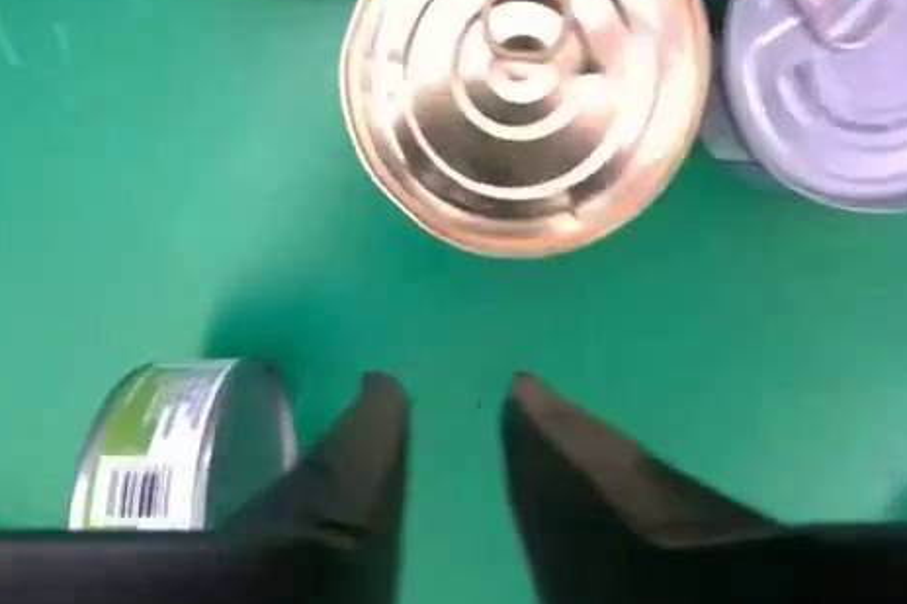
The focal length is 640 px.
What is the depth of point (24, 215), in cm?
20.1
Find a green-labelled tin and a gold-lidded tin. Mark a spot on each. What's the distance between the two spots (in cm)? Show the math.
Green-labelled tin: pixel (184, 450), depth ≈ 13.7 cm
Gold-lidded tin: pixel (522, 85), depth ≈ 15.0 cm
Gap across the image ≈ 11.3 cm
Depth gap = 15.0 - 13.7 = 1.3 cm
Straight-line distance = √(gap across the image² + depth gap²) = √(11.3² + 1.3²) = 11.4 cm
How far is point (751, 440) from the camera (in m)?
0.211
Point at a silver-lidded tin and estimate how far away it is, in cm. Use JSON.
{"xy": [866, 67], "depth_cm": 15.5}
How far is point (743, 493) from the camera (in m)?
0.215
